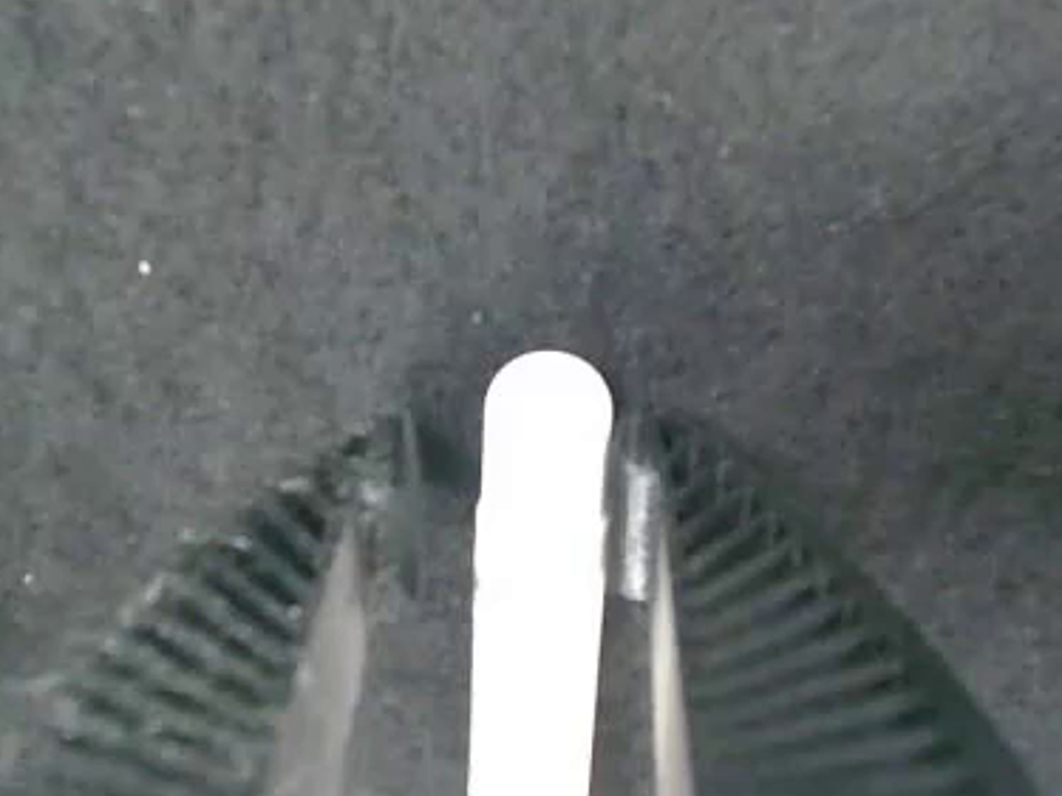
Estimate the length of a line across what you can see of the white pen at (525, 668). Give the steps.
Real size ≈ 1.2 cm
Opposite edges: (471, 668), (598, 668)
Apparent size = 598 − 471 = 127 px
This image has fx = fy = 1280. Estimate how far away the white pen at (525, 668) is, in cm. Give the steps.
Distance = focal length × real size / apparent size = 1280 × 1.2 / 127 = 12.1 cm
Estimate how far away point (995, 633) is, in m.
0.130
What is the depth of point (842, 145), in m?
0.111
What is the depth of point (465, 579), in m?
0.126
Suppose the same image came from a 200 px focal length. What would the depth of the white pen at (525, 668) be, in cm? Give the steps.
Distance = focal length × real size / apparent size = 200 × 1.2 / 127 = 1.9 cm
